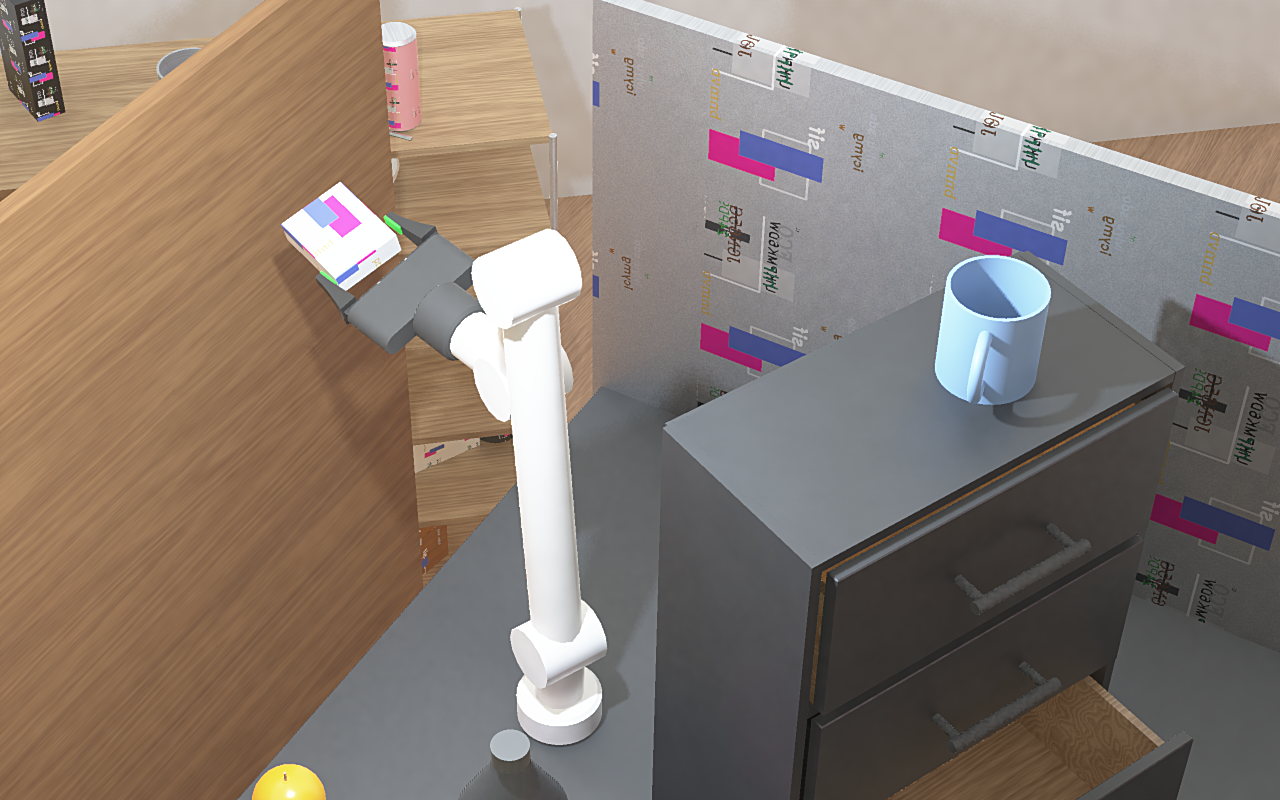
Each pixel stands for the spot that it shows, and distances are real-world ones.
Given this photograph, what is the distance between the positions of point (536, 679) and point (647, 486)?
362 millimetres

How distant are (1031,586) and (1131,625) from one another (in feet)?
1.559

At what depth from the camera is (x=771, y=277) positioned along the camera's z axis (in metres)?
2.214

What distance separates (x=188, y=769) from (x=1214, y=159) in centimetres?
248.1

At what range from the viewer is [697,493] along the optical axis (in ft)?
5.452

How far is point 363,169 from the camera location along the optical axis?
2.380m

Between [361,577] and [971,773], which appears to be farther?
[361,577]

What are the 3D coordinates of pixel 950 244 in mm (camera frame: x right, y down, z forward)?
(289, -145, 2072)

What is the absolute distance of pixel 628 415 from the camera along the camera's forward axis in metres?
2.405

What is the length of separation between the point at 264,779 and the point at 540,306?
0.521 meters

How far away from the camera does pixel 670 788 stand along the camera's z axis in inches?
75.73

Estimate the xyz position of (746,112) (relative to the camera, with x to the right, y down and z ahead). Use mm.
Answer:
(101, -271, 2103)

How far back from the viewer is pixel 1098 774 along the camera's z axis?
6.577 ft

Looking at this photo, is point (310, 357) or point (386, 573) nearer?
point (310, 357)

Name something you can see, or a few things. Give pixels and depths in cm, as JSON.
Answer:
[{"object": "box", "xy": [341, 236], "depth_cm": 206.0}]

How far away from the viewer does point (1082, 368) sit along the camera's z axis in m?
1.724

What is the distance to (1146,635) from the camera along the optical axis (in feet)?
7.154
